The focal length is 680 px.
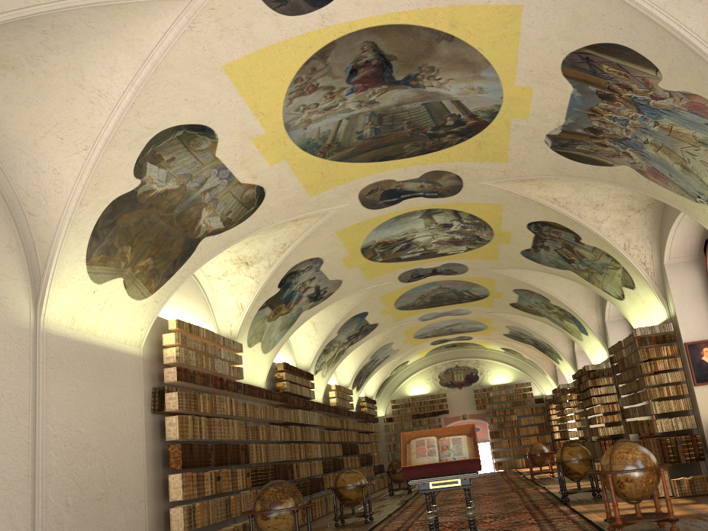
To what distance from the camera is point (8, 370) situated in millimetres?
9444

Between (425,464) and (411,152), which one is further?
(411,152)

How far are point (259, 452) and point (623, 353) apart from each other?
984 cm

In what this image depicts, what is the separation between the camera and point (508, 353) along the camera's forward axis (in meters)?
41.2

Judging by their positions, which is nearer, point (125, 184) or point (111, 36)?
point (111, 36)

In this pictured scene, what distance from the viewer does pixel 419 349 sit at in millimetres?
38887

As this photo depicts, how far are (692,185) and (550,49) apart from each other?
372 centimetres

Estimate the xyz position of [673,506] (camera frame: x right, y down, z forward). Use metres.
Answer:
(6.34, 4.78, 13.25)

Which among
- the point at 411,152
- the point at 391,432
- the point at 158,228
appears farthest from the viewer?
the point at 391,432

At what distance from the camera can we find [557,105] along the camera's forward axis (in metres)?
11.4

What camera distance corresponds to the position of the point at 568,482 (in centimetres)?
2311

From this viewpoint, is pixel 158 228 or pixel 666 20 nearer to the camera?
pixel 666 20

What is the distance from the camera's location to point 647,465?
34.0ft

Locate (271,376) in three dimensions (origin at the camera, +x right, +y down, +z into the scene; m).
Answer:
(-2.66, 3.60, 21.91)

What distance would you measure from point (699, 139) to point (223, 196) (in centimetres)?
817

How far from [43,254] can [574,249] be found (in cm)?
1306

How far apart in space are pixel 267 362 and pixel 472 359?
76.7 ft

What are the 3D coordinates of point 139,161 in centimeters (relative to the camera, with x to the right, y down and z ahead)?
(-329, -160, 1048)

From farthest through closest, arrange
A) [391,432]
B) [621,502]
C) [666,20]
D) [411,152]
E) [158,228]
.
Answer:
1. [391,432]
2. [621,502]
3. [411,152]
4. [158,228]
5. [666,20]

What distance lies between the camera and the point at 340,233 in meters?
17.4

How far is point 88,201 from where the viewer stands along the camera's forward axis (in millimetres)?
10210

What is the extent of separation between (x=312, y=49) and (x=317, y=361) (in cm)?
1722

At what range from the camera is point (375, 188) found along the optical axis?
15307mm
